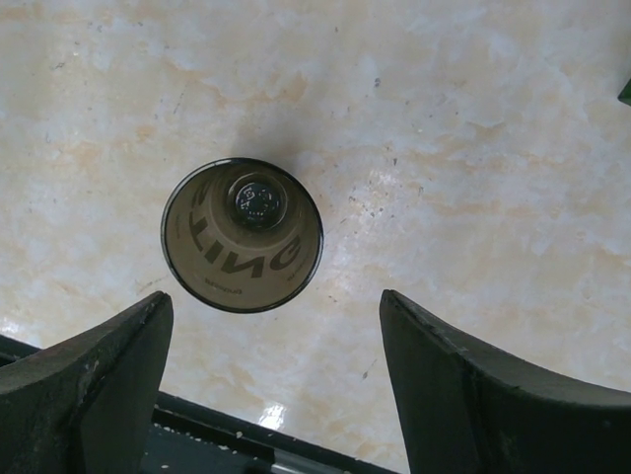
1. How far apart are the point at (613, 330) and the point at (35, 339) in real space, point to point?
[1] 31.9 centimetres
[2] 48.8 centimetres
2
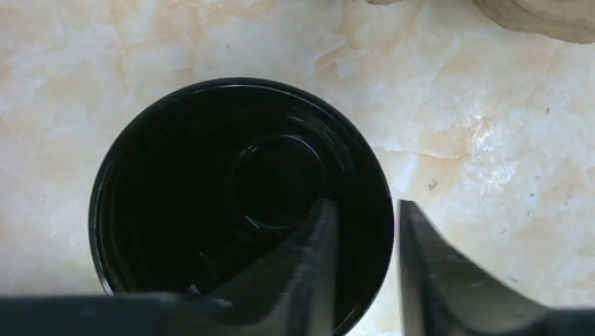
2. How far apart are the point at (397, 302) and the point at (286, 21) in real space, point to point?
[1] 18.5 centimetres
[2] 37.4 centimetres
1
